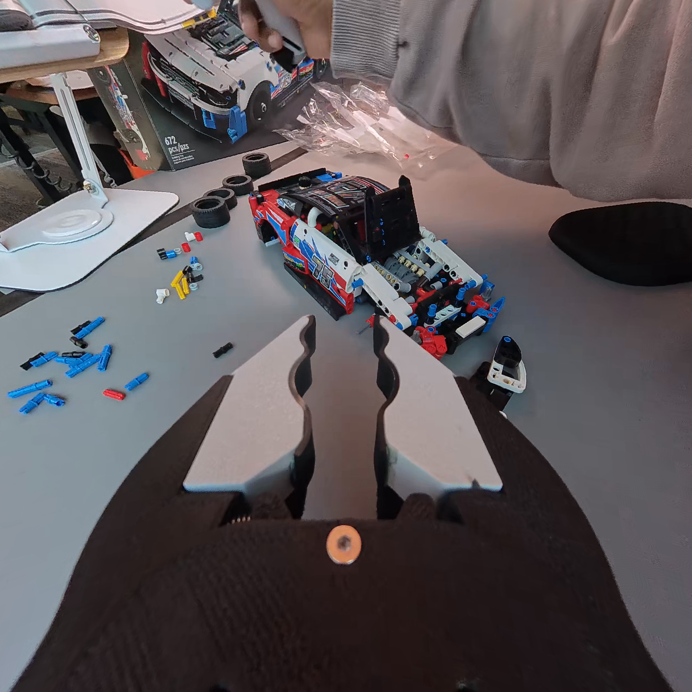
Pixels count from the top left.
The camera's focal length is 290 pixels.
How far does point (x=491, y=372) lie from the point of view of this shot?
202 mm.

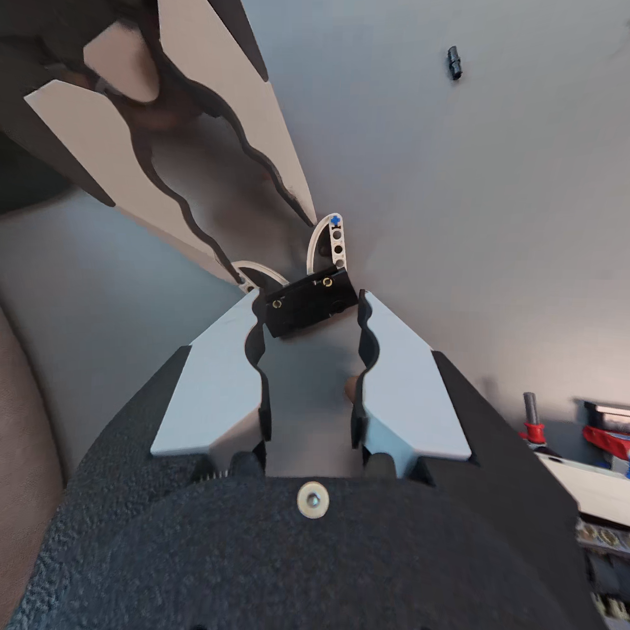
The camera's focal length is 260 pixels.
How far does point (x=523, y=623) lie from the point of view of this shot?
37 mm.

